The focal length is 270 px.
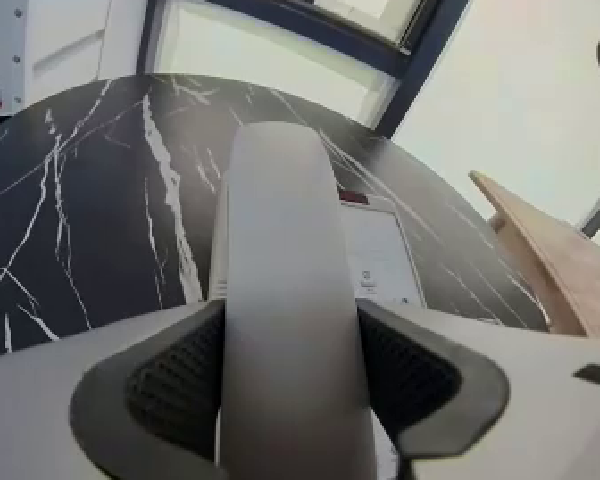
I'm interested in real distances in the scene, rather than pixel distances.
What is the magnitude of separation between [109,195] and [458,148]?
1.200m

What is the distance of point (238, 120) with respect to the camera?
397 mm

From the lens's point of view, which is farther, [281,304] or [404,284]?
[404,284]

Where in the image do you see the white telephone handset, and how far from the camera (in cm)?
(284, 232), 10.4 cm

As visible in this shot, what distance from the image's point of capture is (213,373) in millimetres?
93

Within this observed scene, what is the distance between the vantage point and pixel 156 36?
698mm

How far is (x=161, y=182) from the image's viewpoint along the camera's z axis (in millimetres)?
253

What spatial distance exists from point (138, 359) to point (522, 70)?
1316mm

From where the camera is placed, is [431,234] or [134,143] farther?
[431,234]

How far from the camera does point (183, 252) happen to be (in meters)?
0.217

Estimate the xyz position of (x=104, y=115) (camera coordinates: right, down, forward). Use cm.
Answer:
(-25.9, -15.1, 27.8)

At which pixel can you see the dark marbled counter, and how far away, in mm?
(47,232), 168 mm

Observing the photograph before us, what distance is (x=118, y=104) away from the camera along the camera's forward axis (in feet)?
0.998

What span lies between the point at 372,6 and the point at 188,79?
70.5 centimetres

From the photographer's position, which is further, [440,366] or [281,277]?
[281,277]

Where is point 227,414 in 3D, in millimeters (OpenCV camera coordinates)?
(-24, 62, 88)

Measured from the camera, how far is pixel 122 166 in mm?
243

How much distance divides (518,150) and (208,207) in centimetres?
135.2

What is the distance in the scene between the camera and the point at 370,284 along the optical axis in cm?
19.5
